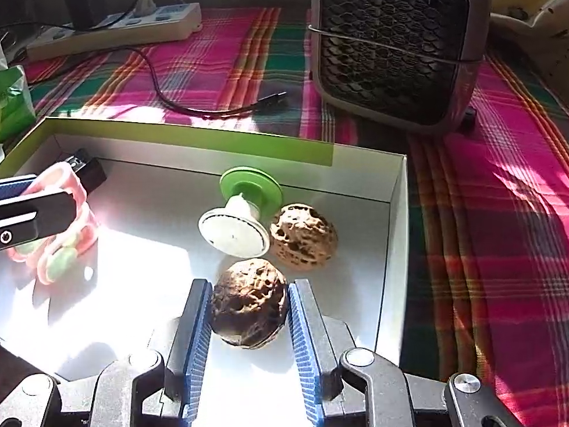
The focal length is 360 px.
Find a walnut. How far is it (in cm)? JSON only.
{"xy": [250, 294], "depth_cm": 10.7}
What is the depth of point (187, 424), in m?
0.07
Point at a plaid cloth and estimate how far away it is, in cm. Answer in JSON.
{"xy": [538, 288], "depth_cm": 14.2}
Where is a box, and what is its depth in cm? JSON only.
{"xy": [131, 283], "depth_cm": 17.1}
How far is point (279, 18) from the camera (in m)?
0.41
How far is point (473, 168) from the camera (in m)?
0.21
